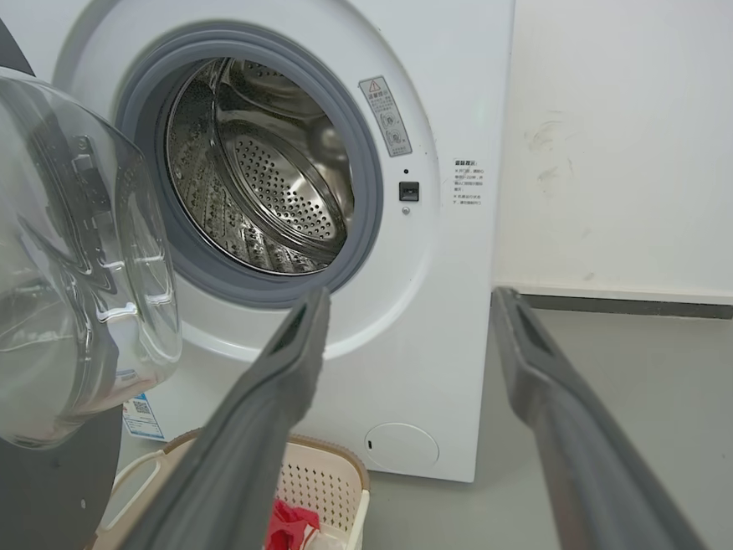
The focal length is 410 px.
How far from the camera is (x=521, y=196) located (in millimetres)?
977

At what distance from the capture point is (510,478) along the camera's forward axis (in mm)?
659

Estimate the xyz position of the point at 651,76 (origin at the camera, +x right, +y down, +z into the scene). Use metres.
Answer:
(0.595, -0.418, 0.808)

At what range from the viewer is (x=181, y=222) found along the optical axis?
61.0cm

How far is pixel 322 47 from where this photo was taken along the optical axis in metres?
0.42

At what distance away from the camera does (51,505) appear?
256 millimetres

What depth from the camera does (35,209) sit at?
0.27 m

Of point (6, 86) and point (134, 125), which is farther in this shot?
point (134, 125)

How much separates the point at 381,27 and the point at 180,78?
26.3 centimetres

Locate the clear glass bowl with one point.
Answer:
(28, 248)

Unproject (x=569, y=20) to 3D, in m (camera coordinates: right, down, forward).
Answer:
(0.411, -0.520, 0.800)

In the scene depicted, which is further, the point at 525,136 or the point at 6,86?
the point at 525,136

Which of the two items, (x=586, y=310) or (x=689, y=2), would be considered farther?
(x=586, y=310)

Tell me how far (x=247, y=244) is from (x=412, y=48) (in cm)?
53.3

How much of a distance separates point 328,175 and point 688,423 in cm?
84.8

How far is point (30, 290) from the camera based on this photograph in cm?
25.8

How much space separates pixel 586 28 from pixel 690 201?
18.25 inches

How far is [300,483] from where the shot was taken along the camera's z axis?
1.988 feet
